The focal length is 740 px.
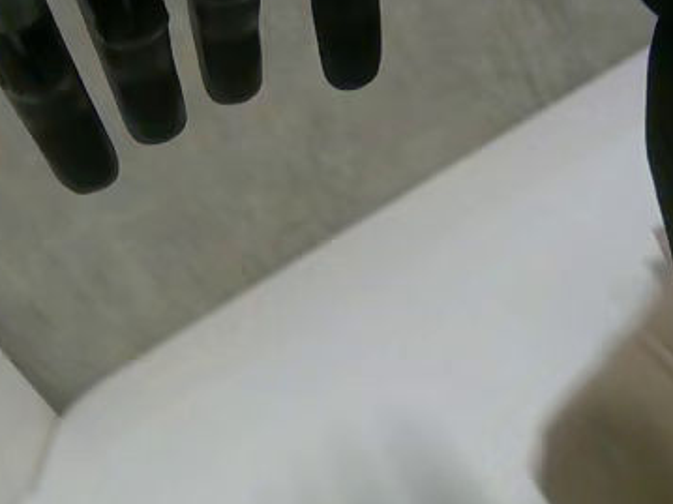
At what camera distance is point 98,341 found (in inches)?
27.62

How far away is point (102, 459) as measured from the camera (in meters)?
0.545

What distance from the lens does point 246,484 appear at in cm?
41.0

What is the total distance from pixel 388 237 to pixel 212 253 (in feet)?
0.568

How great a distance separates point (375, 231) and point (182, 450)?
0.277m

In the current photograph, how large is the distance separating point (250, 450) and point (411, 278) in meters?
0.177

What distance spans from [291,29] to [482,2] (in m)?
0.177

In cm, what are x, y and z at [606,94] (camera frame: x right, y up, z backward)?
(24.3, 14.1, -67.0)

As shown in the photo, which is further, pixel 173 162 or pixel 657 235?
pixel 173 162

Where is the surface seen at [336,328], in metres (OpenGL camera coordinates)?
(0.000, -0.056, -0.534)

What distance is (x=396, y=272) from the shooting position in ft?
1.854

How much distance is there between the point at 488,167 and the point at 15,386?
46.2 cm

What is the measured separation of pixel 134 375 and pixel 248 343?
0.143m

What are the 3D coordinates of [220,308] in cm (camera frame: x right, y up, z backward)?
(-11.1, -5.5, -71.2)

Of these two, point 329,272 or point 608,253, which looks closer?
point 608,253

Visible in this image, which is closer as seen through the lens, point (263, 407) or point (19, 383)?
point (263, 407)

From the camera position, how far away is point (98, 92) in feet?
2.129

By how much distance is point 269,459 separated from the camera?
0.420 m

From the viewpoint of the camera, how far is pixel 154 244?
2.261ft

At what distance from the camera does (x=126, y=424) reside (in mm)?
584

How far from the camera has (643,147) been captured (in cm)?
52.8
